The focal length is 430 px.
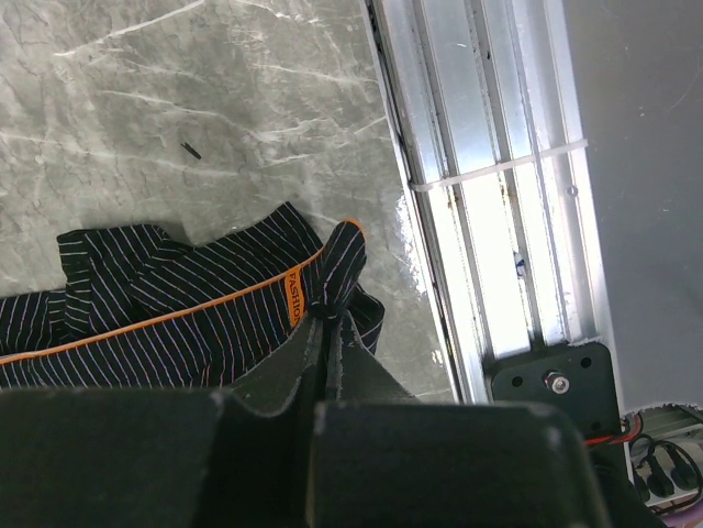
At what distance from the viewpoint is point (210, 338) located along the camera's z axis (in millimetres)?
217

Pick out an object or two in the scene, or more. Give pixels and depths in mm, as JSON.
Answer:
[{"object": "underwear", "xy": [164, 330], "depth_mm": 213}]

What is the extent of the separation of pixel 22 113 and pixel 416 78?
0.639ft

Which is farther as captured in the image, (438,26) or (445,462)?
(438,26)

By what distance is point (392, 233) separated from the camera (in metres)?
0.229

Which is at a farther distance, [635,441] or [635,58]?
[635,441]

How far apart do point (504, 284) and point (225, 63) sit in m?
0.184

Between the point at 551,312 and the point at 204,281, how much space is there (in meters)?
0.189

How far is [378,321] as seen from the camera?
215mm

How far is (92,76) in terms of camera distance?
20.7 centimetres

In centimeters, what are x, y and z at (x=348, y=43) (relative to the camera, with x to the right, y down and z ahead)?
(-0.1, -11.0, 21.1)

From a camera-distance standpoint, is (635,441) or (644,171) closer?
(644,171)

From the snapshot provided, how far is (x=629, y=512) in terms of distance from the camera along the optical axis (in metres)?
0.211

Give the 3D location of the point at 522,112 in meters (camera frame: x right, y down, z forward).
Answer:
(0.089, -0.079, 0.220)

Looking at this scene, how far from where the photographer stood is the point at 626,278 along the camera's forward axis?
24.0 centimetres

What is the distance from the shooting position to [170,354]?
21.5 cm

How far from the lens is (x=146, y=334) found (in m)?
0.213

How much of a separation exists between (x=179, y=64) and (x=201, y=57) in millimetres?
11
